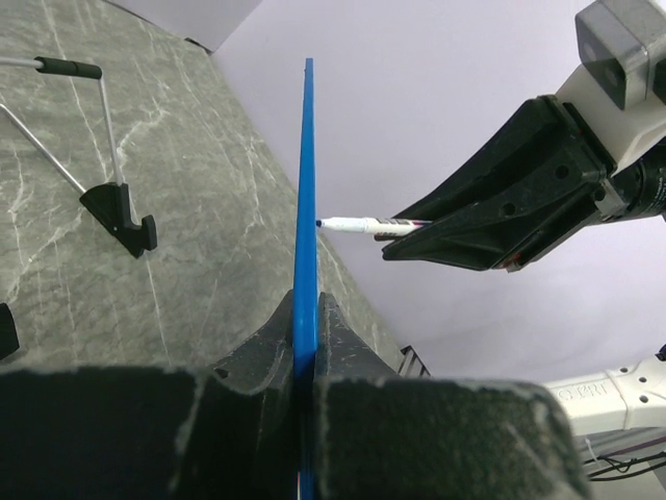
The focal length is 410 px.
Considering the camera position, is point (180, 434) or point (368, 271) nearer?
point (180, 434)

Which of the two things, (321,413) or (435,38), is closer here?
(321,413)

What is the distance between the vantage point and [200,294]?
1.366ft

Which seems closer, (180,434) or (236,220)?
(180,434)

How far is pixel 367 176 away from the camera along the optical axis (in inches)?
30.05

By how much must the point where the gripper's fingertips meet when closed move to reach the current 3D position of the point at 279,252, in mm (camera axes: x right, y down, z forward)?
(-70, -18, 443)

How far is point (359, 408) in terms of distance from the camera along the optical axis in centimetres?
3.3

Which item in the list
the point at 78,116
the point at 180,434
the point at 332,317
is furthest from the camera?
the point at 78,116

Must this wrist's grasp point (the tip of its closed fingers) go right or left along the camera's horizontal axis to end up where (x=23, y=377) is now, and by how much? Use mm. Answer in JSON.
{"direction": "left", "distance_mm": 21}

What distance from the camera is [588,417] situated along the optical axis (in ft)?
1.374

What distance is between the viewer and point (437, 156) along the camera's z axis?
0.716m

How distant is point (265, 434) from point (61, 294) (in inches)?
12.26

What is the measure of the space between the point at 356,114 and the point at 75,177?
1.675 feet

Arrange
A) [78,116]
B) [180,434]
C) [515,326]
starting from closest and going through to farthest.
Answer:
[180,434], [78,116], [515,326]

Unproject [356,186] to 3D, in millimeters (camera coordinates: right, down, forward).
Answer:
(47, -124, 773)

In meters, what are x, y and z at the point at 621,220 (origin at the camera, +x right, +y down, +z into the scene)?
(0.200, -0.022, 0.278)

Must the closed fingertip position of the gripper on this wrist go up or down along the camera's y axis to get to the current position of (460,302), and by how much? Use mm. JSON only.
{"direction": "down", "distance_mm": 74}

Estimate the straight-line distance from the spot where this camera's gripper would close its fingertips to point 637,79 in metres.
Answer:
0.170

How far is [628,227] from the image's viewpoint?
64.3 cm

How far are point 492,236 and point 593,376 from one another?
0.999ft

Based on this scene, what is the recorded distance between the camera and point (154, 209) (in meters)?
0.429

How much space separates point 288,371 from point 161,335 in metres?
0.307

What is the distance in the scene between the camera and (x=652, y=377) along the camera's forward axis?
0.425 m

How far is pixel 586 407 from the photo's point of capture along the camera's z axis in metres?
0.423

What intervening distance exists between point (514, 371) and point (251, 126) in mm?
664

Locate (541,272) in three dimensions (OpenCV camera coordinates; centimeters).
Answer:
(36.0, 3.4, 69.5)
